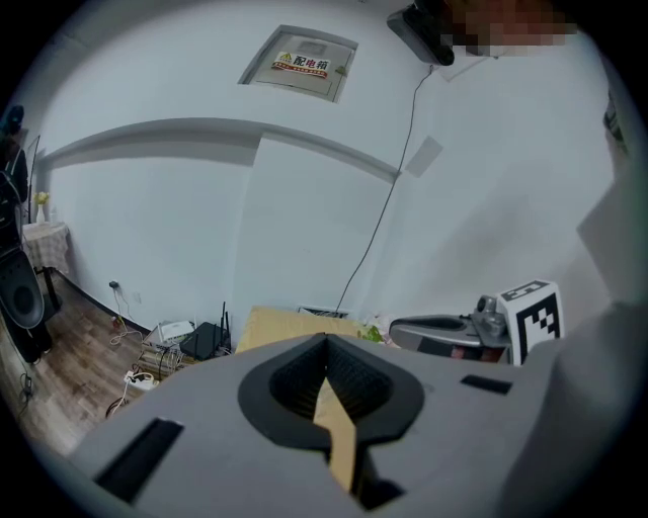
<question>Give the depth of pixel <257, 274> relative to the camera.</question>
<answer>0.690 meters</answer>
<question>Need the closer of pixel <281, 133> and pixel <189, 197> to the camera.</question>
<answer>Pixel <281, 133></answer>
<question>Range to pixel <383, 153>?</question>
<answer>0.589 meters</answer>
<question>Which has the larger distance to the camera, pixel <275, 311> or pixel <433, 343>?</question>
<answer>Pixel <275, 311></answer>
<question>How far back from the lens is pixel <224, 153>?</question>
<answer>0.600 meters</answer>
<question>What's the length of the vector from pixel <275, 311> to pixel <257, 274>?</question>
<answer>0.204 meters</answer>
